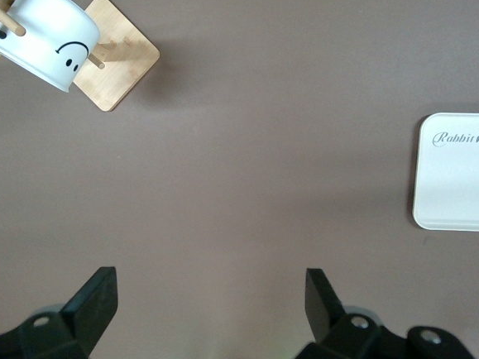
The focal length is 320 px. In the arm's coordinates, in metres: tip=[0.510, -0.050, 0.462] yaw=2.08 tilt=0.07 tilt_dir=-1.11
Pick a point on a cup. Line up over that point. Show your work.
Cup: at (43, 33)
Spot straight below the gripper: (243, 175)
Offset right in the picture ~ -0.194 m
Offset up in the picture ~ 0.187 m
Picture right, in the arm's axes = (cos(yaw), sin(yaw)) = (cos(2.08), sin(2.08)) = (-0.487, 0.873)
Picture up, in the arm's axes = (-sin(yaw), cos(yaw)) = (-0.873, -0.487)
Move = offset right * picture right + offset up * picture up = -0.194 * (-0.487, 0.873) + 0.187 * (-0.873, -0.487) = (-0.069, -0.260) m
Target = tip + move = (0.510, -0.050) + (-0.069, -0.260) = (0.441, -0.310) m
Distance to move = sqrt((-0.069)**2 + (-0.260)**2) = 0.269 m
Lined up before the move (within 0.02 m)? 0.269 >= 0.02, so no
